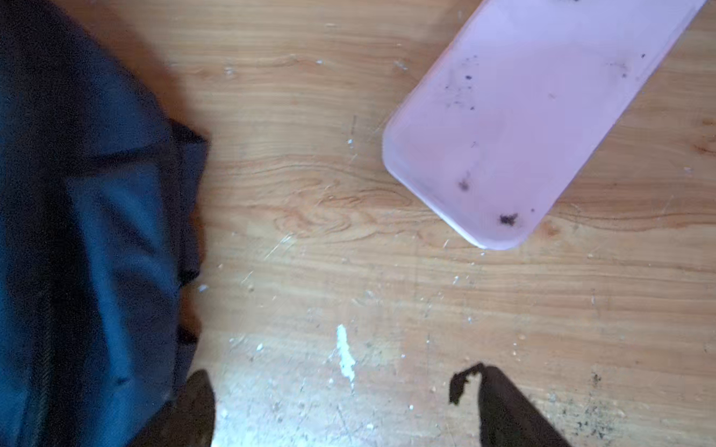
Q: Can you see whether the surface at (644, 446) or the surface at (88, 104) is farther from the camera?
A: The surface at (644, 446).
Q: What is the true 3D distance from the surface at (292, 296) to the surface at (644, 446)?
A: 203 mm.
Q: Would you say the surface at (460, 370) or the surface at (83, 426) is farther from the camera?
A: The surface at (460, 370).
Q: What's the z-distance of the surface at (292, 296) from the camera?
A: 218 mm.
Q: what is distance between the surface at (155, 225) and the surface at (83, 426)
A: 84 mm.
